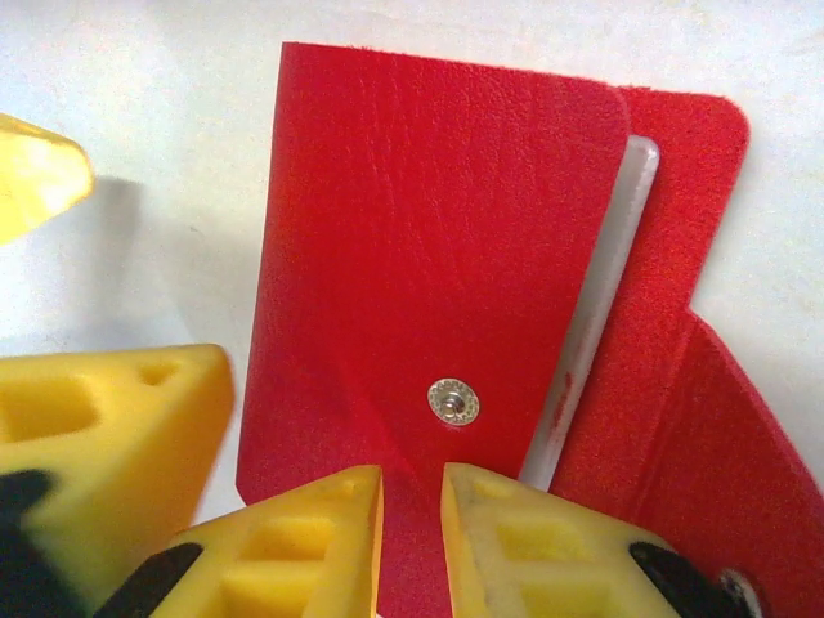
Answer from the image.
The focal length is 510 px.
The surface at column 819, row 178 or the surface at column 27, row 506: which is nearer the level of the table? The surface at column 819, row 178.
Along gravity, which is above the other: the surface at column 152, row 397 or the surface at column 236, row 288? The surface at column 152, row 397.
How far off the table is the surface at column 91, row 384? 59 mm.
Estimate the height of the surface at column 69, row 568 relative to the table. 70 mm.
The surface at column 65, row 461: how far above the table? 68 mm.
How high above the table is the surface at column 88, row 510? 68 mm.
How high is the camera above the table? 88 mm.
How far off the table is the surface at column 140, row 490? 62 mm.
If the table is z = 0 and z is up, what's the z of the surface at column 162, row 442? 57 mm.
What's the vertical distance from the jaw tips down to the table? 15 mm.
